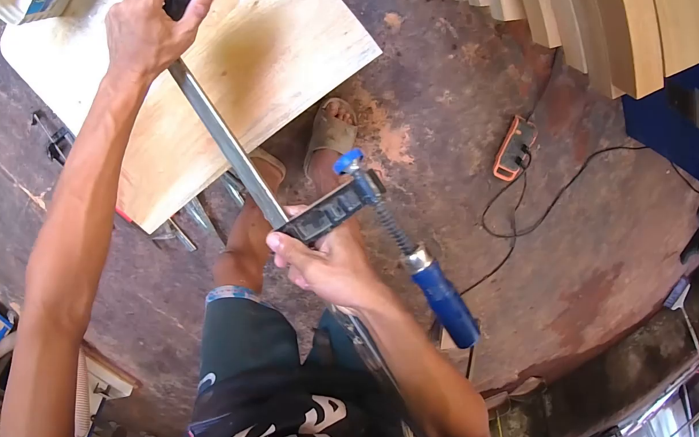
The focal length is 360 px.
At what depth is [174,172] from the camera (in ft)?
1.74

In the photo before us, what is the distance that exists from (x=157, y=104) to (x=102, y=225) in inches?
10.48

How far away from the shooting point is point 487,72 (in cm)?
91.6

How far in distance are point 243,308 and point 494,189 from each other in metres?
0.88

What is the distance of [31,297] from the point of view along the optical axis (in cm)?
19.4

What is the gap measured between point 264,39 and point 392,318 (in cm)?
38.0

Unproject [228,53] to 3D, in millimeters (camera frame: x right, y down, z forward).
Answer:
(-156, -228, 426)

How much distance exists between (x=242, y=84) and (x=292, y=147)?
0.53 m

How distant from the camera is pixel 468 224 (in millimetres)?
1205

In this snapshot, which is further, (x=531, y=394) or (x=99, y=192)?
(x=531, y=394)

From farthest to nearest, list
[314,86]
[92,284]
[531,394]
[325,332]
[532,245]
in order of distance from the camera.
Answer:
1. [531,394]
2. [532,245]
3. [325,332]
4. [314,86]
5. [92,284]

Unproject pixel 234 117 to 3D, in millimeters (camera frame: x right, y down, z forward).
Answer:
(-167, -150, 488)

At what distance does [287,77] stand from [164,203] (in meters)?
0.32

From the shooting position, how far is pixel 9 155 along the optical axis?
0.84 m

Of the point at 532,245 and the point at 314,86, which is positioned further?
the point at 532,245

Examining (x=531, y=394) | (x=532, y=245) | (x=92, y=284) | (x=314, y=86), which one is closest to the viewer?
(x=92, y=284)

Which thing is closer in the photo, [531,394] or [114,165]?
[114,165]

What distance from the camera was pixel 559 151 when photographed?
42.40 inches

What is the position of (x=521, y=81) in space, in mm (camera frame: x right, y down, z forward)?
(540, -390, 922)

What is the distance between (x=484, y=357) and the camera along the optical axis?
1665 mm

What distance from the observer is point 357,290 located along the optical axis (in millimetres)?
314

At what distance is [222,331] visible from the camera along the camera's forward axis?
56.0cm

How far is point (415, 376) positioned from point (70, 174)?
385 millimetres
